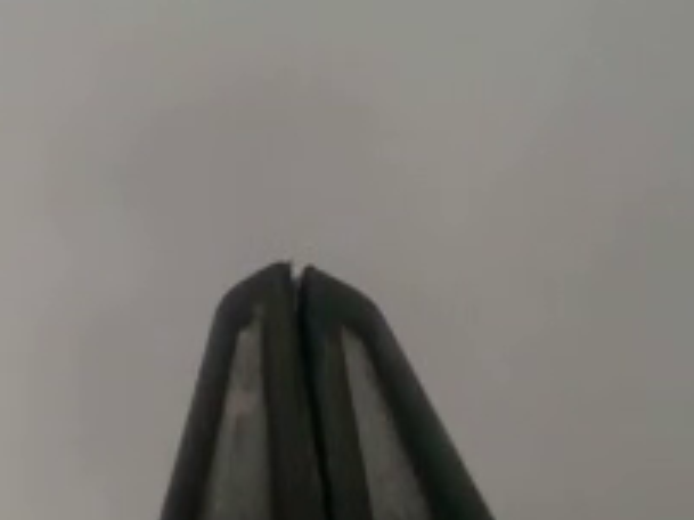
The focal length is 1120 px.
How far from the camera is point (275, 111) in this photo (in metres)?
0.203

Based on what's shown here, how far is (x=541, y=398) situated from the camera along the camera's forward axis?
278 millimetres

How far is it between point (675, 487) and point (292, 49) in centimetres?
19.1

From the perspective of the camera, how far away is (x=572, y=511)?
316mm

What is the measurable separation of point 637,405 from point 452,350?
0.207 ft

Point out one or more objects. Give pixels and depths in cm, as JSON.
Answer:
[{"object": "closed white door", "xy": [415, 35], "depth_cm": 20.2}]

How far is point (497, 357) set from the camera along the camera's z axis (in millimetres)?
263

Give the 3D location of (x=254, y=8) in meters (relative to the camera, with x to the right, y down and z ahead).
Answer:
(-0.016, -0.042, 0.190)

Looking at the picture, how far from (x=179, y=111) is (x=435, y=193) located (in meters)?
0.056

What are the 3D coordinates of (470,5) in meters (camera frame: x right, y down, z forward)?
(0.020, -0.044, 0.202)

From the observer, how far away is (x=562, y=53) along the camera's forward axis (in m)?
0.215

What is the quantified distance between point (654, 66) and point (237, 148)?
0.081 metres

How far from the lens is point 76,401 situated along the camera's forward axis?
23.4 cm

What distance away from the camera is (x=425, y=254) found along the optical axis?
0.775ft

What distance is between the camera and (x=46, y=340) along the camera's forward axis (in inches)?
8.69
